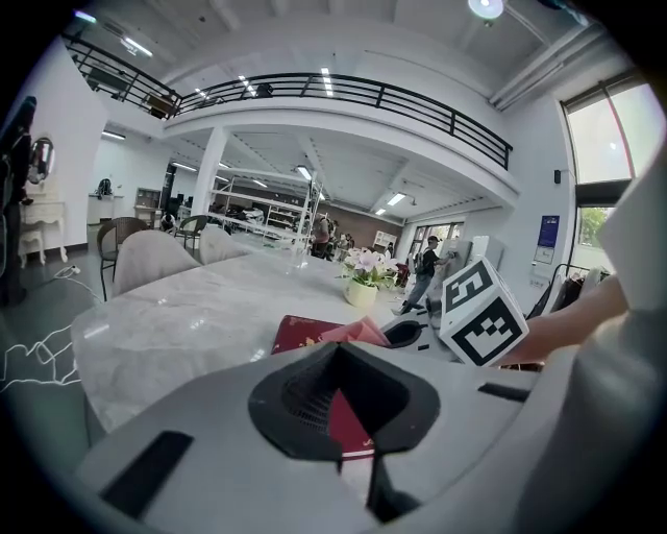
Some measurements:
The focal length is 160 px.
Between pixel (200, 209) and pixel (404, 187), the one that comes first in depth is pixel (200, 209).
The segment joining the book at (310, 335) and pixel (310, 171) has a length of 4.38 metres.
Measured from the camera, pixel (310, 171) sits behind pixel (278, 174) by 1.61 metres.
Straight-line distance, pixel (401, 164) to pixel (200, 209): 3.80 metres.
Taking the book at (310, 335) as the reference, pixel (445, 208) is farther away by 3.51 metres.
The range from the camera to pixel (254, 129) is 2.05 metres.
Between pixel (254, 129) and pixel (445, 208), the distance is 4.86 metres.
